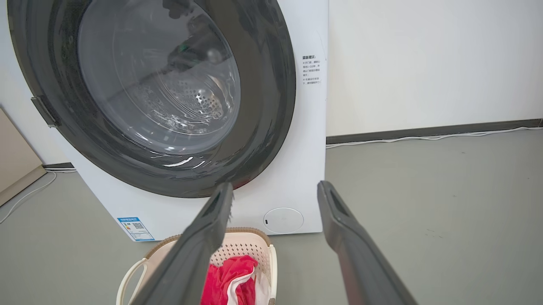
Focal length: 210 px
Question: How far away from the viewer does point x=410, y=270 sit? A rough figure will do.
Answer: It's 50cm away.

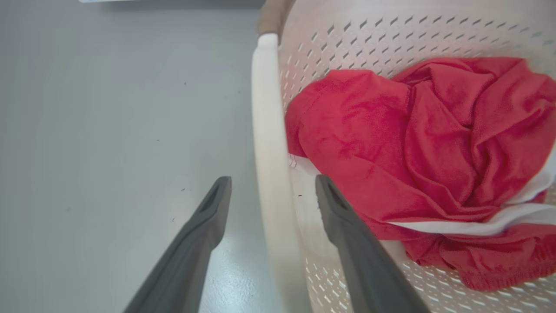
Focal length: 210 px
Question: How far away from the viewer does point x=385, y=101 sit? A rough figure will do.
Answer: It's 20cm away.

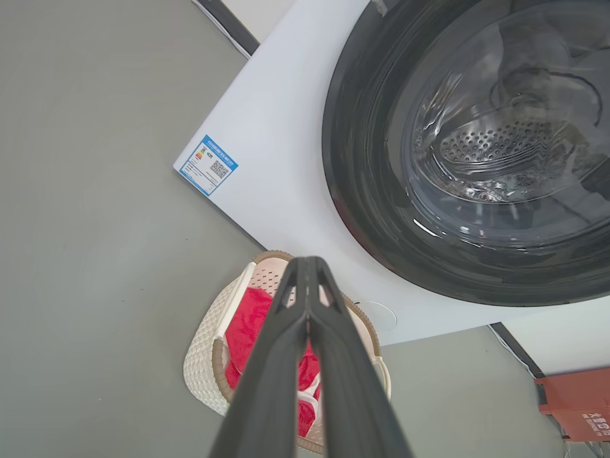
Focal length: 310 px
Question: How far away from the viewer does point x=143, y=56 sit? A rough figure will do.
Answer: It's 66cm away.

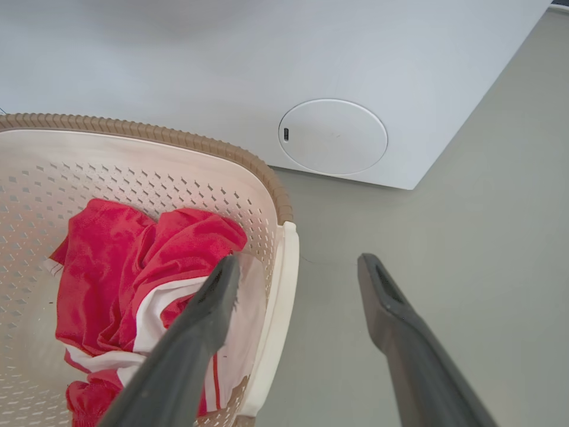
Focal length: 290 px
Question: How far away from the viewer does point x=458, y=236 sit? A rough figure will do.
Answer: It's 34cm away.

